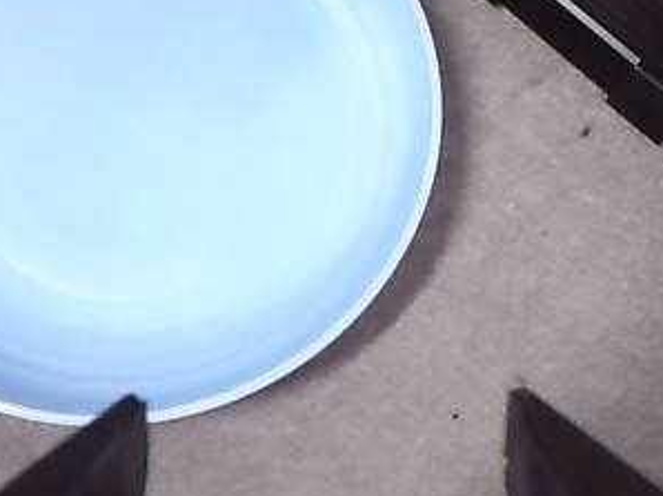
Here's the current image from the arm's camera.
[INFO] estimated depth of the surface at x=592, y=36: 33.0 cm.
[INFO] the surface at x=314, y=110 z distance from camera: 33.1 cm.
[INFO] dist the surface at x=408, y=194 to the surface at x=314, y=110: 4.6 cm.
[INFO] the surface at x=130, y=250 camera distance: 31.7 cm.
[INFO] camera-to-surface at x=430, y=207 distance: 33.2 cm.
